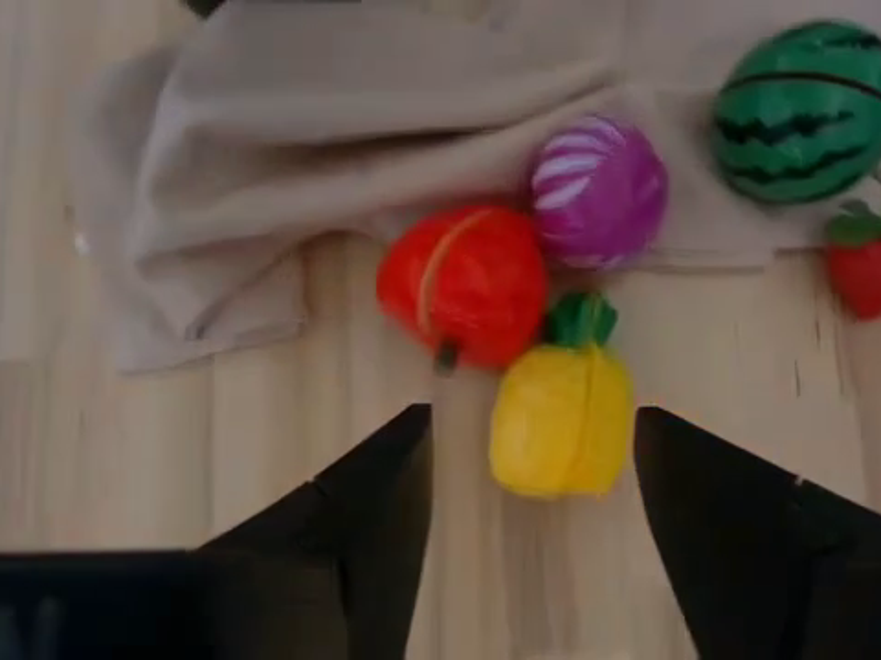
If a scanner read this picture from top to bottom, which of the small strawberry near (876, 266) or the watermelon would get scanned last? the small strawberry
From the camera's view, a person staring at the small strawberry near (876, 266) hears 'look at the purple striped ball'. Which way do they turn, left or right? left
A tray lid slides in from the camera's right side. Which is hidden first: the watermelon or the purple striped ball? the watermelon
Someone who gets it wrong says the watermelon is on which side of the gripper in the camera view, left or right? left
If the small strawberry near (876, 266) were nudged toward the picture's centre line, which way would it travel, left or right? left
